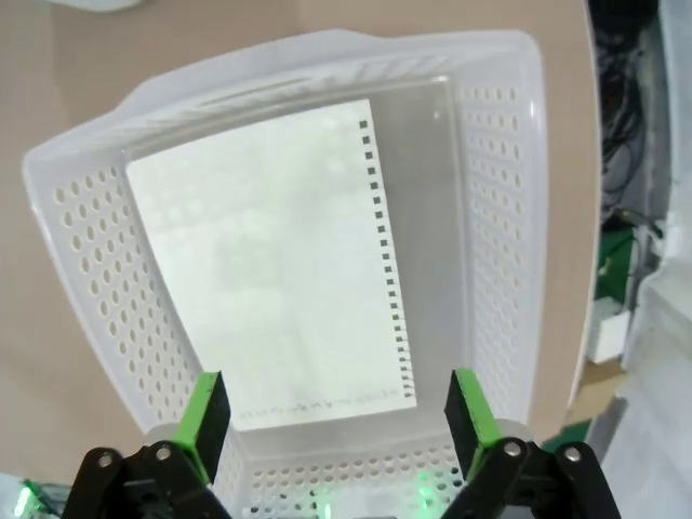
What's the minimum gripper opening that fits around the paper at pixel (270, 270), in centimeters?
14.0 cm
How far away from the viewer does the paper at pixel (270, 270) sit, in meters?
0.227 m
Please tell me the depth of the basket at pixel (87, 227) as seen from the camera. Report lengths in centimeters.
16.1 cm
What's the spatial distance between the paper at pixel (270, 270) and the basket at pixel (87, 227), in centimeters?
10.7 cm
